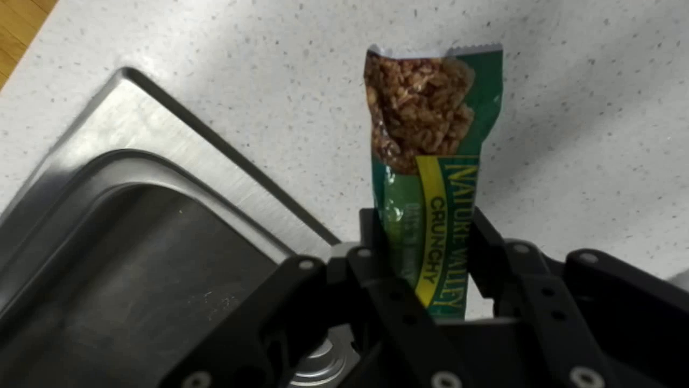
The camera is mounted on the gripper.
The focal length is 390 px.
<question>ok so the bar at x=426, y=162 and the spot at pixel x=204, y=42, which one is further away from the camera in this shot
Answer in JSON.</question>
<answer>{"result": "spot at pixel x=204, y=42"}</answer>
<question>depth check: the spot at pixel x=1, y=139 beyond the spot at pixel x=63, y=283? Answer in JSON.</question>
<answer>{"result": false}</answer>
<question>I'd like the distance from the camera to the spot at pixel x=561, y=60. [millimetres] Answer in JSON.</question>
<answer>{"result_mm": 217}</answer>
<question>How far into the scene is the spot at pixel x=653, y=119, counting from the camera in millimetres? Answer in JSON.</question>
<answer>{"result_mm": 230}</answer>
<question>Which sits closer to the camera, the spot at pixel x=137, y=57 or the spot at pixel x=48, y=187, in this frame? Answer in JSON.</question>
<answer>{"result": "spot at pixel x=137, y=57"}</answer>
